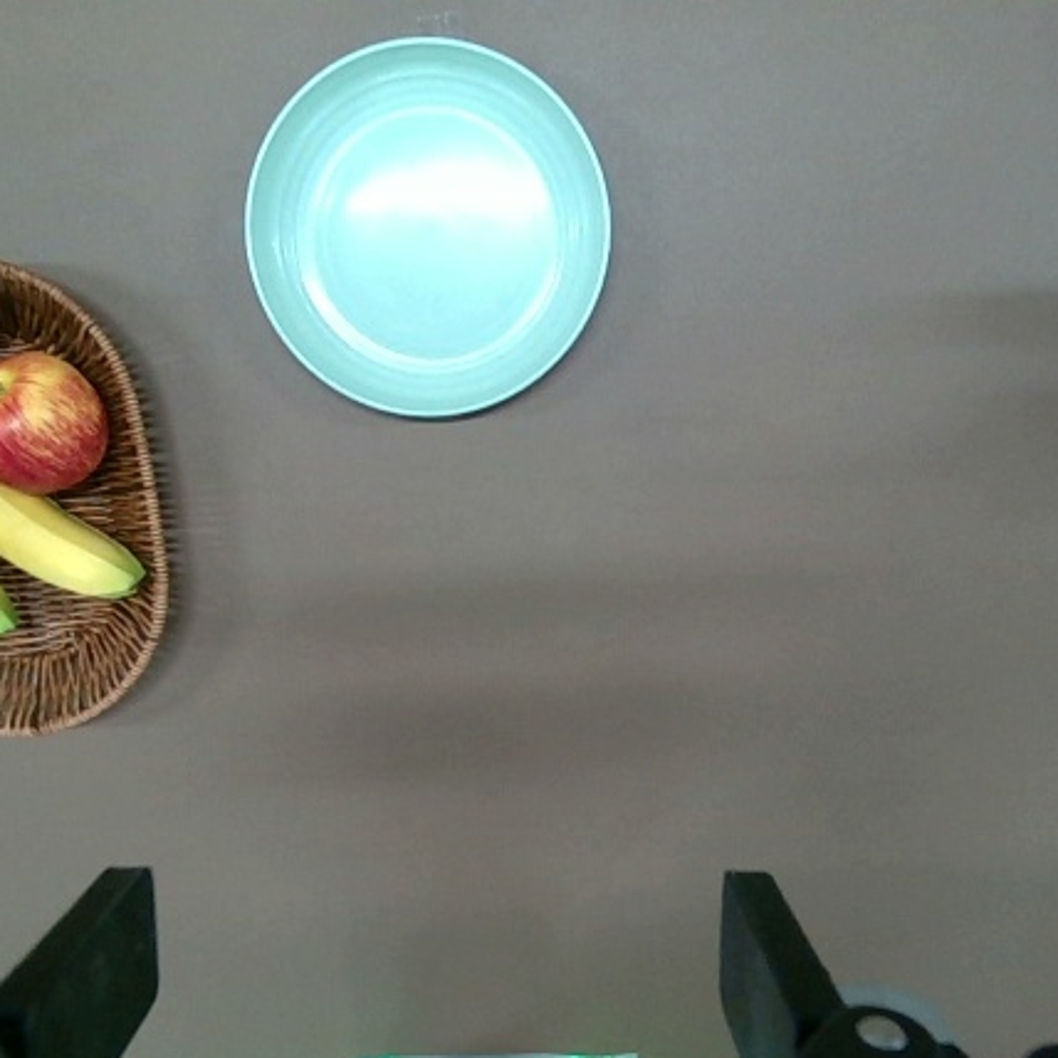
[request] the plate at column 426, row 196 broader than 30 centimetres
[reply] No.
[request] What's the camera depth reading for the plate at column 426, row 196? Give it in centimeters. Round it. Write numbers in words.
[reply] Fifty-three centimetres.
